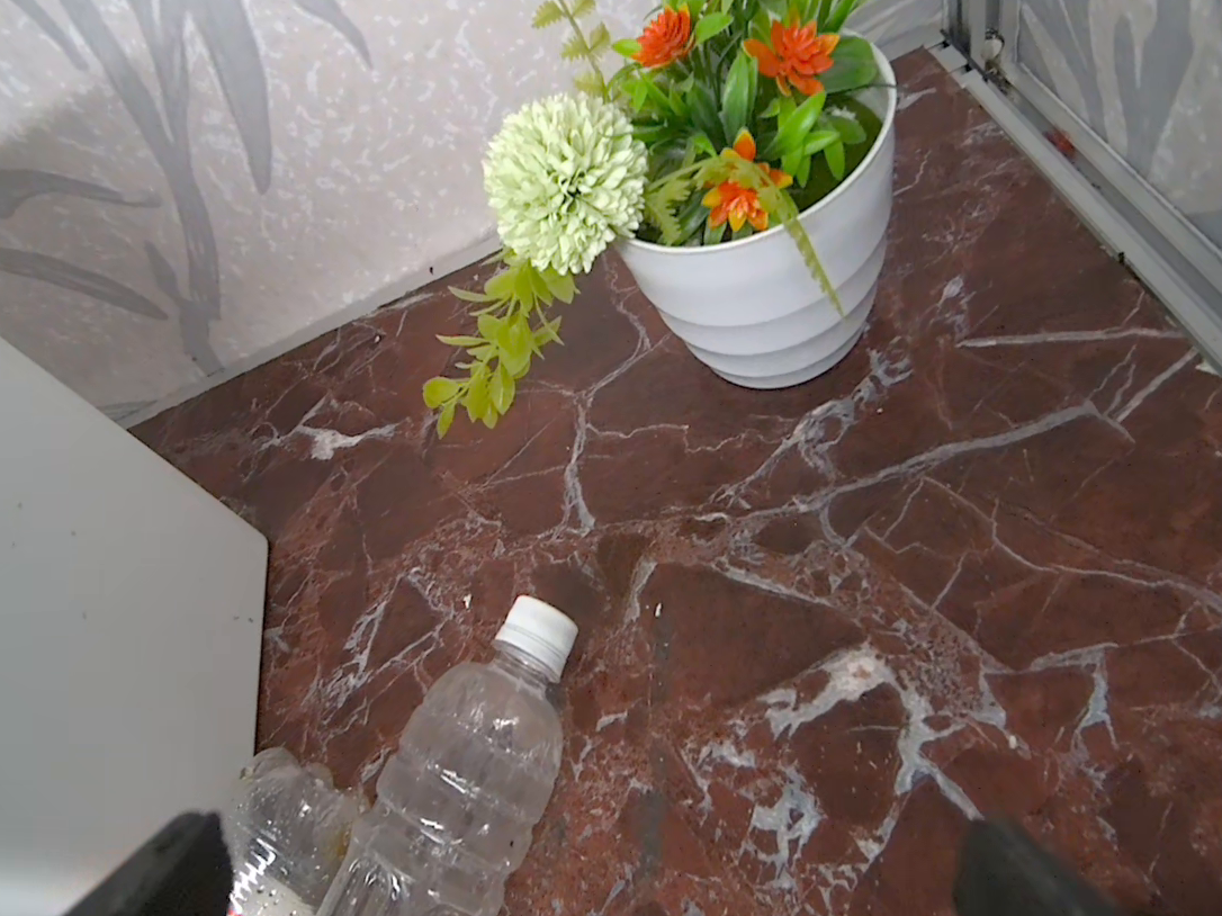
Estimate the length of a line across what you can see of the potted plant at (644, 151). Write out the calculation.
Physical span: about 15.2 cm
Edges: (509, 117), (888, 214)
Apparent span = sqrt((888 - 509)^2 + (214 - 117)^2) = 391 px
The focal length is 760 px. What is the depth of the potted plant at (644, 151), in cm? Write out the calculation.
Depth = focal length * physical span / apparent span = 760 * 15.2 / 391 = 29.5 cm
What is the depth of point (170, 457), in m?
0.548
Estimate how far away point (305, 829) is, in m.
0.301
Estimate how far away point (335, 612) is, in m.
0.416
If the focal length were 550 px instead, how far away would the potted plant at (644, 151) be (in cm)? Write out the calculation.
Depth = focal length * physical span / apparent span = 550 * 15.2 / 391 = 21.4 cm
